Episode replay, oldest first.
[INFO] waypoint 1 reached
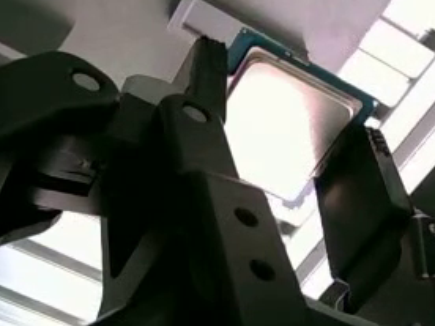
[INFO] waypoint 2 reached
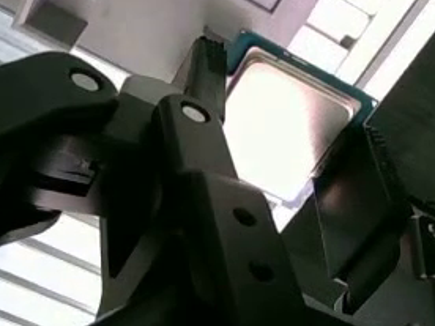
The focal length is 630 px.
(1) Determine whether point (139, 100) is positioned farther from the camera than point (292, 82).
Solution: no
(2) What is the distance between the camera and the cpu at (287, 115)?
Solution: 5.8 inches
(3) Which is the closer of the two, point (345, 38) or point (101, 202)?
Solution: point (101, 202)
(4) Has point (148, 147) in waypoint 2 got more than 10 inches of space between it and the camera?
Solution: no
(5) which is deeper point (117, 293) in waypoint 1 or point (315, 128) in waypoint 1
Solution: point (315, 128) in waypoint 1
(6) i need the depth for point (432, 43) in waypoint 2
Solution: 49.5 inches
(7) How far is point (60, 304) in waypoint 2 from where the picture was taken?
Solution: 19.2 inches
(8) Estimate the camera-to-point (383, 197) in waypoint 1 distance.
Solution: 5.1 inches
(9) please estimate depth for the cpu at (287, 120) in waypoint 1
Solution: 5.8 inches
